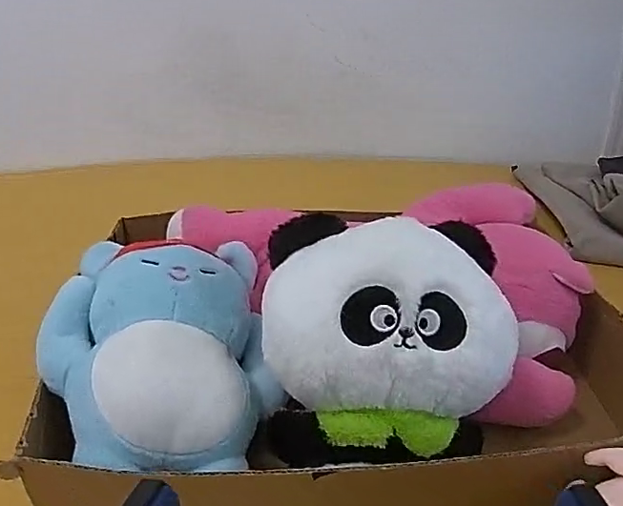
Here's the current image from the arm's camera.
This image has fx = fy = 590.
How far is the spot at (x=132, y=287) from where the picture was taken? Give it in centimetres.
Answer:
36.4 cm
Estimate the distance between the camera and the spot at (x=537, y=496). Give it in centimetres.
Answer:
32.4 cm
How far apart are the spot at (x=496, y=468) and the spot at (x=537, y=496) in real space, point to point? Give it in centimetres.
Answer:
5.4 cm
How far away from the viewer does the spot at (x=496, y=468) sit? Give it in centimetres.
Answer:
30.1 cm
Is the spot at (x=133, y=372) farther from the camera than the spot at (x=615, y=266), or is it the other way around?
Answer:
the spot at (x=615, y=266)
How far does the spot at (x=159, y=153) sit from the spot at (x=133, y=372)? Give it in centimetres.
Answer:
73.3 cm
